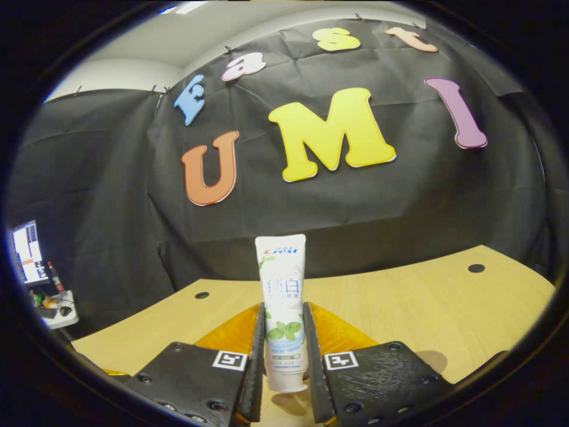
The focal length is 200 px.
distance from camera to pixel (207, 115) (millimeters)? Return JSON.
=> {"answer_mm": 733}
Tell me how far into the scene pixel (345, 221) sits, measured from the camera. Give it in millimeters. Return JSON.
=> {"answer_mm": 520}
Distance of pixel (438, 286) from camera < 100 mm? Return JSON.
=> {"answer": false}
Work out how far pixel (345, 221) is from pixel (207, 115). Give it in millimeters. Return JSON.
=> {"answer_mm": 798}
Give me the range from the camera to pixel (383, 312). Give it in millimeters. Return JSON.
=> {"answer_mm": 286}
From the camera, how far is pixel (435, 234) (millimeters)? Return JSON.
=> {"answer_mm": 418}
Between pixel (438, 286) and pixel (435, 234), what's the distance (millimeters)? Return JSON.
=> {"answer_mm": 195}
